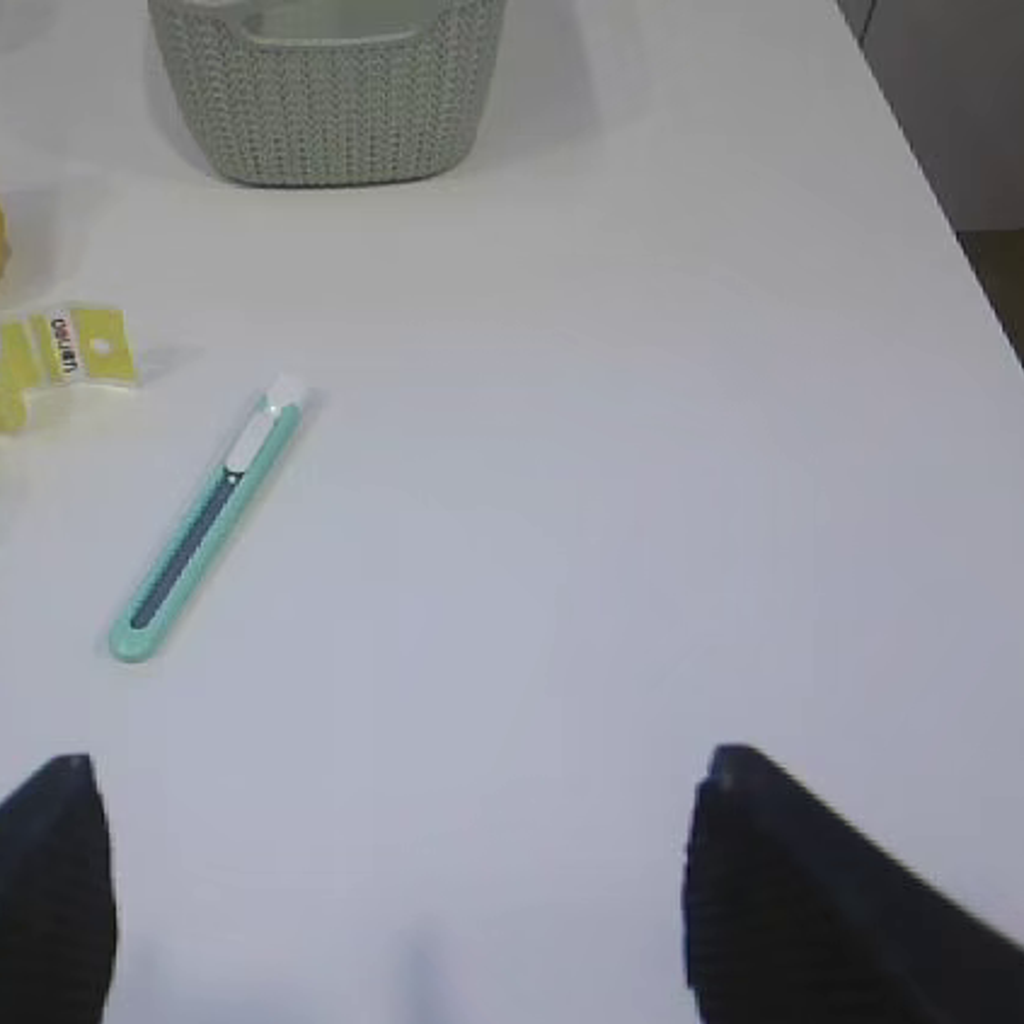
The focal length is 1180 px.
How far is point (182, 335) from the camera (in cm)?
47.2
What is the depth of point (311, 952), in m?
0.324
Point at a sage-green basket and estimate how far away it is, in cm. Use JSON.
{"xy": [298, 90], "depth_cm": 47.9}
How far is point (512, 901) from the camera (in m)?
0.333
